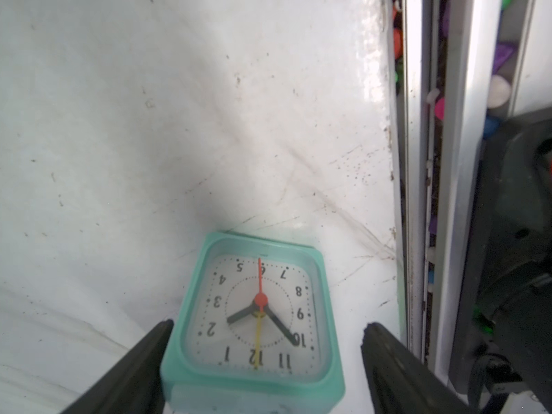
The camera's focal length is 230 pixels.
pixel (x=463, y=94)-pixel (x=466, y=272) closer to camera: pixel (x=463, y=94)
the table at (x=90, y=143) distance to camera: 3.8 inches
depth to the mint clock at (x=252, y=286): 3.9 inches
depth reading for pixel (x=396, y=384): 3.1 inches
